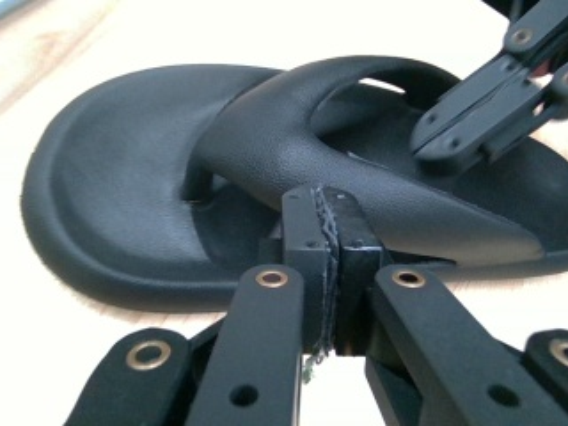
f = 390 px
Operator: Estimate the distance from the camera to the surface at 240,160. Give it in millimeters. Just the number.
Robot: 111
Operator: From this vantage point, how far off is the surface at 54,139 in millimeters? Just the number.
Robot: 141
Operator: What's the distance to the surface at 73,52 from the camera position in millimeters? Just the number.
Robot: 179
